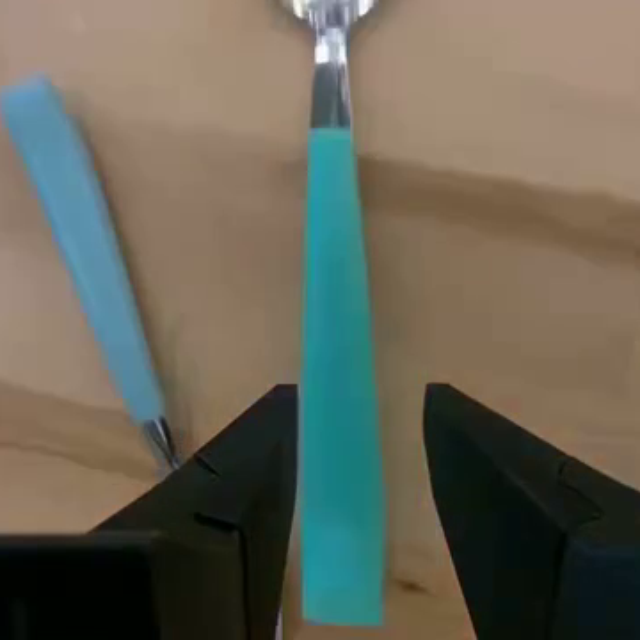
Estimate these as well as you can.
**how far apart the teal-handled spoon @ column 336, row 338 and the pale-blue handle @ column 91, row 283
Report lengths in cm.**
6.4 centimetres

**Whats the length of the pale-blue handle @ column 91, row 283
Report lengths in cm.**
9.0 centimetres

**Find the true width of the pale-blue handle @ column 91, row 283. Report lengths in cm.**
1.4 centimetres

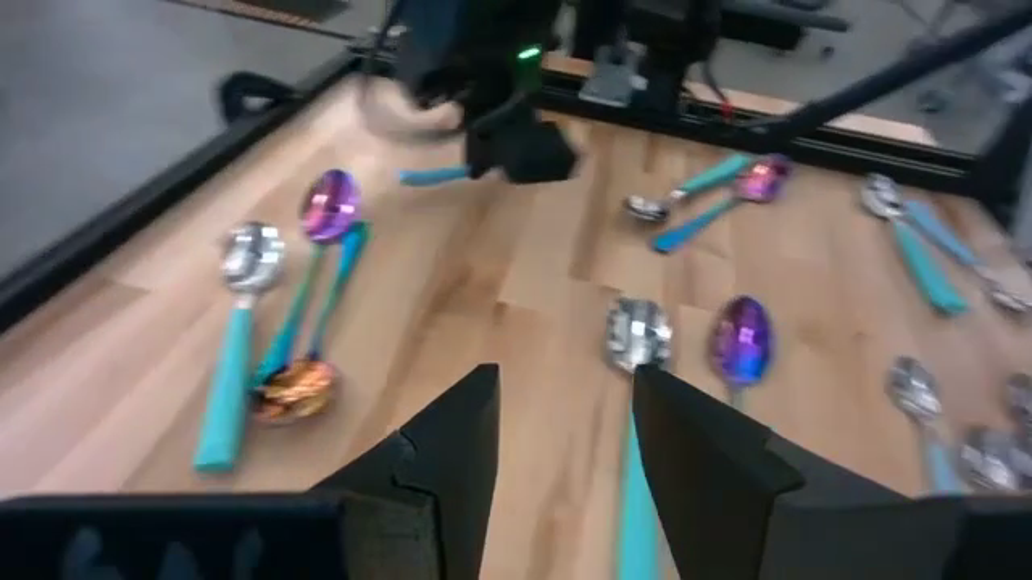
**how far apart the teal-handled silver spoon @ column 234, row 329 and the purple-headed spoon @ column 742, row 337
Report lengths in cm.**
33.0 centimetres

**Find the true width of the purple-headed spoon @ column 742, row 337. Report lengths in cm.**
4.1 centimetres

